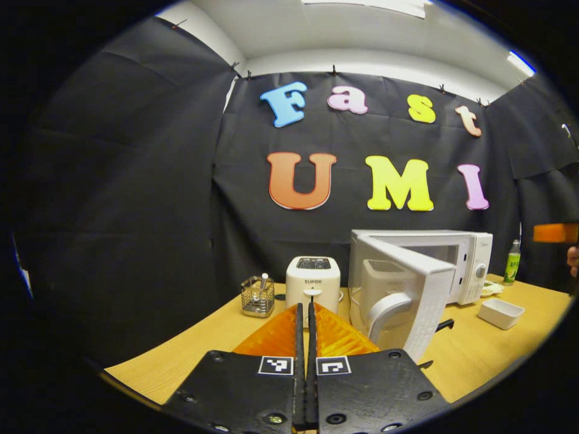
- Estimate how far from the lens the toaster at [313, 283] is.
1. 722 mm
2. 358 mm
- 2
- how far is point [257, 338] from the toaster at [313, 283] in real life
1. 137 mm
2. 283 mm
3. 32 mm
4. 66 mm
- 2
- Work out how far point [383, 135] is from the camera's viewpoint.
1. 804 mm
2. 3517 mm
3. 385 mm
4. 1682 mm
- 1
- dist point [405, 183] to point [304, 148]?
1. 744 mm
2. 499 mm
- 2
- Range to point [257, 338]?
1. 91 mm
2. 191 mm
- 1
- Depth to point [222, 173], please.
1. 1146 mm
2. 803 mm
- 2
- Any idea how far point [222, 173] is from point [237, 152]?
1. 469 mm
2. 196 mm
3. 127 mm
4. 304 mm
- 3
